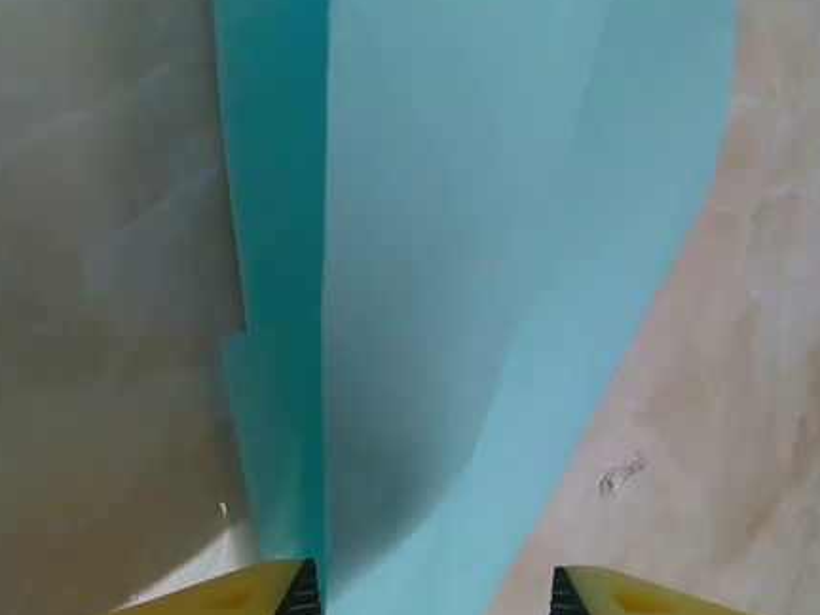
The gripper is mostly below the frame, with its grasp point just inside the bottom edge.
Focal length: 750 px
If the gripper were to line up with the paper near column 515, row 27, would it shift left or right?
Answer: Right
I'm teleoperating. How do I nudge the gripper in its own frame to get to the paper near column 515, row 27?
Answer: Right: 0.012 m / up: 0.063 m / forward: 0.052 m
